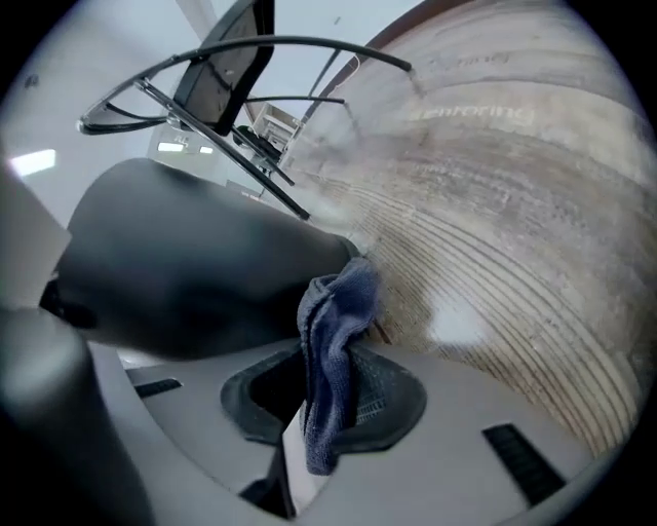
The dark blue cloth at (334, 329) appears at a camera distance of 3.6 in.
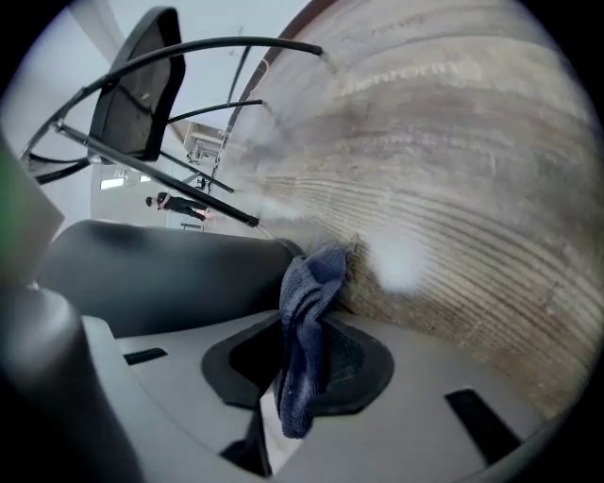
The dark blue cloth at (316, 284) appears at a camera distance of 3.6 in.
